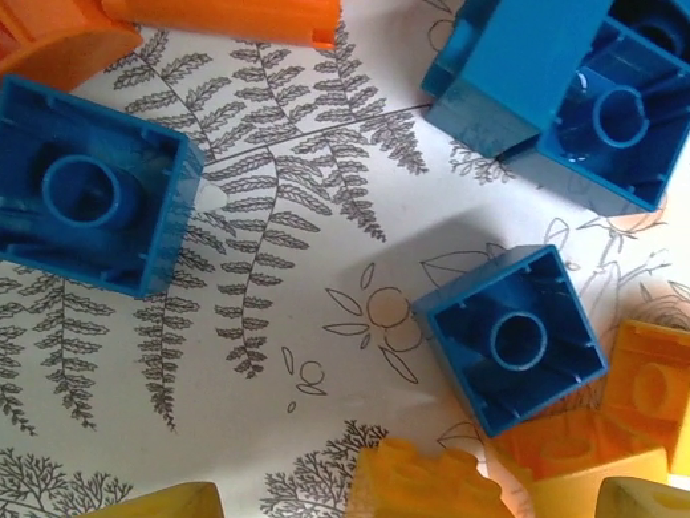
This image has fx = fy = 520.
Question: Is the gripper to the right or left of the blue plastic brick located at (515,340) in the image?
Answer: Left.

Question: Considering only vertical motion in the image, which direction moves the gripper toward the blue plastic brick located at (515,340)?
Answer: Up.

